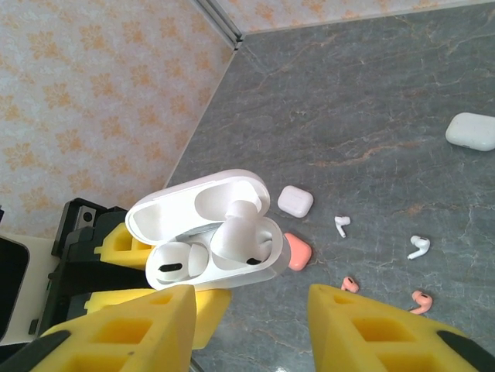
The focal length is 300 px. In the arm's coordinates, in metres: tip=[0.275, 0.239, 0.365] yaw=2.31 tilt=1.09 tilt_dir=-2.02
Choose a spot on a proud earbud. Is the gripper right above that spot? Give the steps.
Proud earbud: pixel (232, 236)
Spot straight below the gripper: (429, 338)
Offset right in the image ≈ -0.008 m
Offset up in the image ≈ 0.021 m
Image right, in the arm's axes = (cos(yaw), sin(yaw)) = (cos(2.31), sin(2.31)) = (-0.674, 0.739)
Image up, in the arm's axes = (-sin(yaw), cos(yaw)) = (-0.739, -0.674)
Move = offset right · image right + offset up · image up = -0.008 · (-0.674, 0.739) + 0.021 · (-0.739, -0.674) = (-0.010, -0.020) m
Goal = tip + move = (0.275, 0.239) + (-0.010, -0.020) = (0.265, 0.219) m
Distance to move = √((-0.010)² + (-0.020)²) = 0.022 m
Lined up (within 0.02 m)? 0.022 ≥ 0.02, so no
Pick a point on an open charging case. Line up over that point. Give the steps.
Open charging case: pixel (197, 209)
Spot straight below the gripper: (429, 338)
Offset right in the image ≈ -0.023 m
Offset up in the image ≈ 0.034 m
Image right, in the arm's axes = (cos(yaw), sin(yaw)) = (cos(2.31), sin(2.31)) = (-0.674, 0.739)
Image up, in the arm's axes = (-sin(yaw), cos(yaw)) = (-0.739, -0.674)
Move = offset right · image right + offset up · image up = -0.023 · (-0.674, 0.739) + 0.034 · (-0.739, -0.674) = (-0.010, -0.040) m
Goal = tip + move = (0.275, 0.239) + (-0.010, -0.040) = (0.265, 0.199) m
Distance to move = √((-0.010)² + (-0.040)²) = 0.041 m
Already lined up (within 0.02 m)? 0.041 ≥ 0.02, so no
